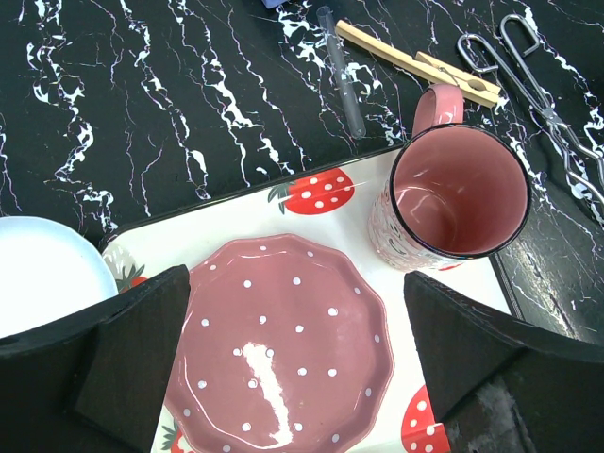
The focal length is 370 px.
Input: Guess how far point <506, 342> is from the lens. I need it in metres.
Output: That's 0.078 metres.
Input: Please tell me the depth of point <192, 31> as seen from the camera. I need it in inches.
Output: It's about 15.6 inches away.
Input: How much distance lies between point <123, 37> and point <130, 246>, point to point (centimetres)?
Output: About 23.8 centimetres apart.
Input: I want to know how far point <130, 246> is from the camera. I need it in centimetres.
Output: Depth: 34.2 centimetres.
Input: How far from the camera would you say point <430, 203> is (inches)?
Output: The camera is 13.1 inches from point <430, 203>.
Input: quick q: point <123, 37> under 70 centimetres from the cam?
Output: Yes
